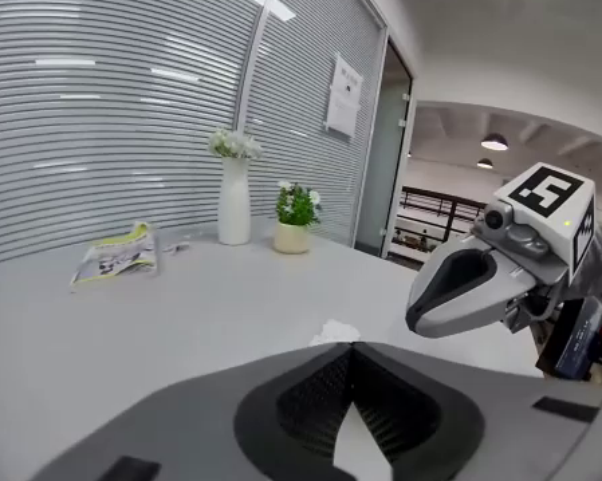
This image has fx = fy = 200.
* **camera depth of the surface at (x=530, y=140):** 2060 mm
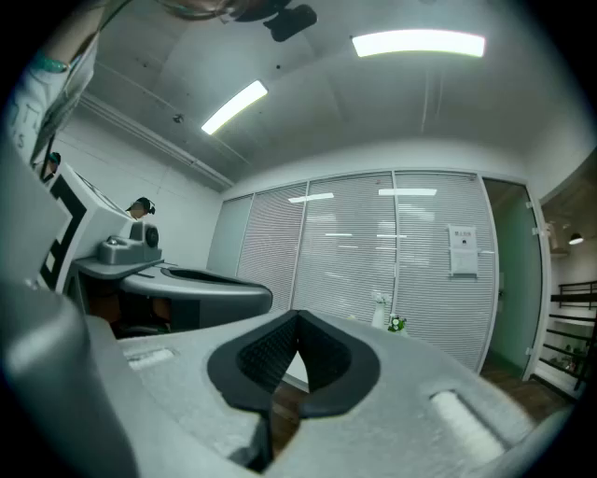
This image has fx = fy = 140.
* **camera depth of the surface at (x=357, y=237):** 1494 mm
